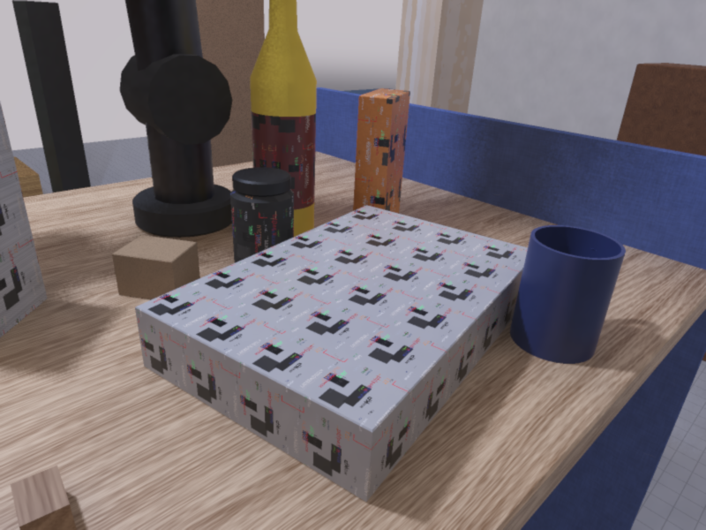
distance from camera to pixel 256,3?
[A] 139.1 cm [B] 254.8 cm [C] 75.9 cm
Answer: [B]
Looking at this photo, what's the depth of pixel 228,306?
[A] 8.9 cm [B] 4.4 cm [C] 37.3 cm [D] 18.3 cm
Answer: [C]
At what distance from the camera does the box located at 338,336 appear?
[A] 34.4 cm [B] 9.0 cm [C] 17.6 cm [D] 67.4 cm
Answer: [A]
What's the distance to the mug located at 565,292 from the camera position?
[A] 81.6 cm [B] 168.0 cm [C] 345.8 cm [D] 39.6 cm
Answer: [D]
